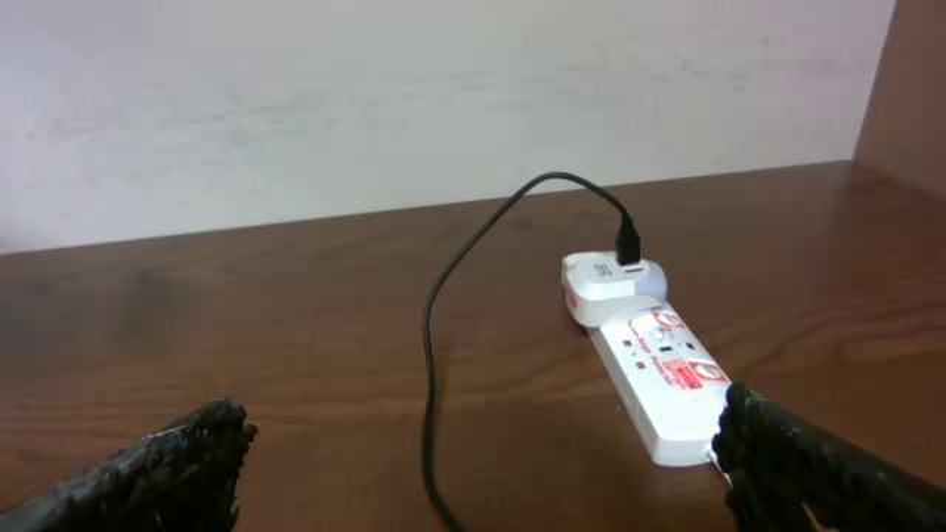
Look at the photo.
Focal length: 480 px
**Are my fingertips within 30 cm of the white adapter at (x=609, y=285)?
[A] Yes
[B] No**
[A]

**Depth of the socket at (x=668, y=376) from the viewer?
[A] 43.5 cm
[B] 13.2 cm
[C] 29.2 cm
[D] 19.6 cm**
[C]

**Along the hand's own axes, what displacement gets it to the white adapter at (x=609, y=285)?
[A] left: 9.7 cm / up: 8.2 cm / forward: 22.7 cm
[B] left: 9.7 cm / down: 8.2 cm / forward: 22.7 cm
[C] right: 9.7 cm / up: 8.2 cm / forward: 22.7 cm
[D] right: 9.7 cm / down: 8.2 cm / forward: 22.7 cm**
[D]

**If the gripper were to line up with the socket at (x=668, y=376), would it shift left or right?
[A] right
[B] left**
[A]

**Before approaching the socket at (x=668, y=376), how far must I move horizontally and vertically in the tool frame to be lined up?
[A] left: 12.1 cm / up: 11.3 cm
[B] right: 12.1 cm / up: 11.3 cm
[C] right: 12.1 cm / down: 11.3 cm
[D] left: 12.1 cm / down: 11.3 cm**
[C]

